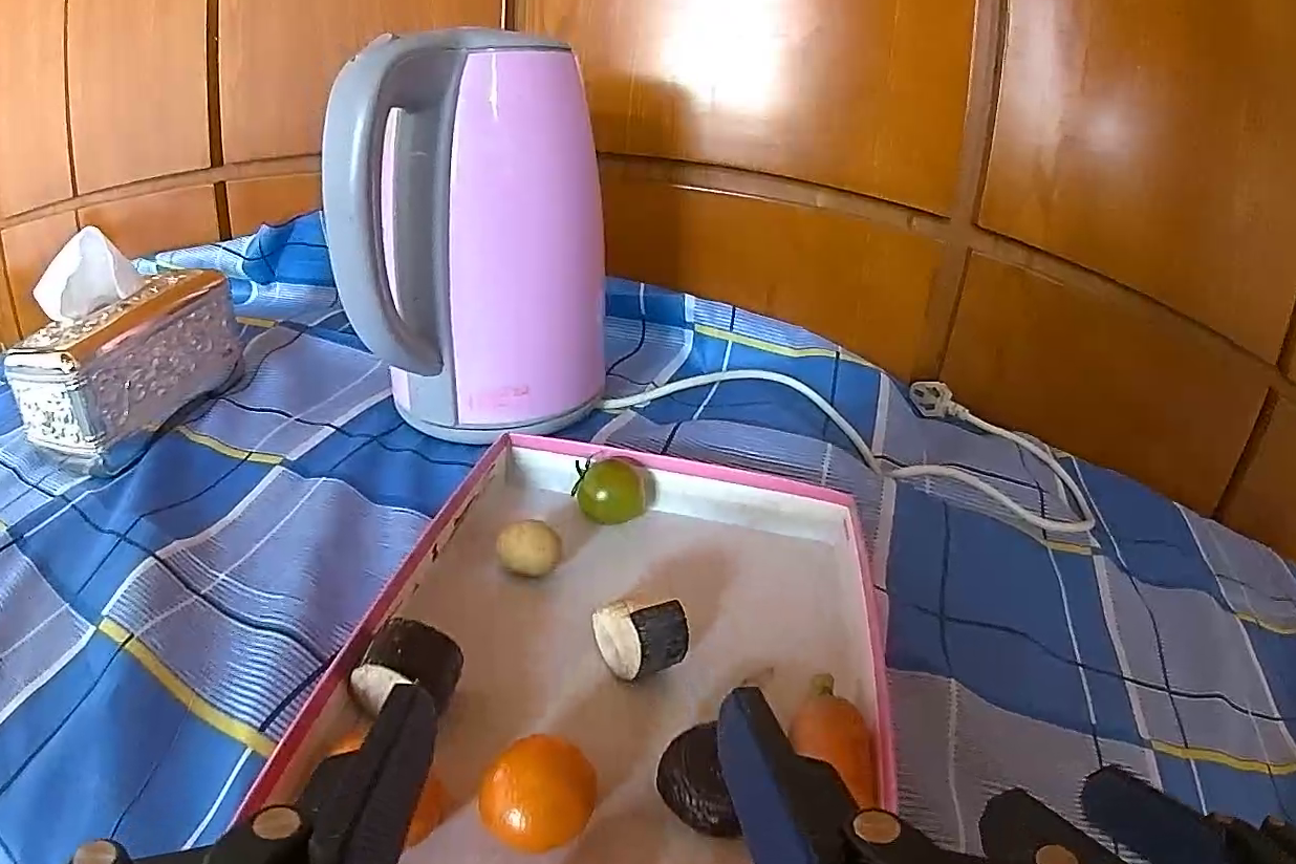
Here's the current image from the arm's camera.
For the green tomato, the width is 0.04 m.
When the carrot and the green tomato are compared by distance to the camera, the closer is the carrot.
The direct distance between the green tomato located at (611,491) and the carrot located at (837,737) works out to 0.16 m.
